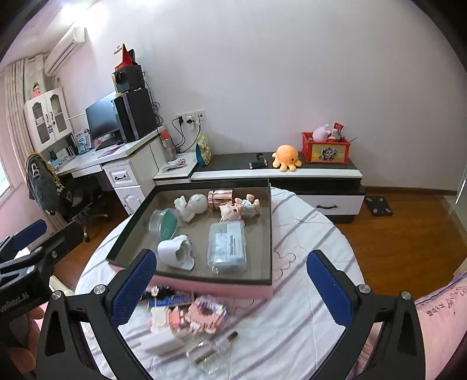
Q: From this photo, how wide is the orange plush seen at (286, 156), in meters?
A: 0.154 m
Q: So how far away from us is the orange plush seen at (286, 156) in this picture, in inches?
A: 41.8 in
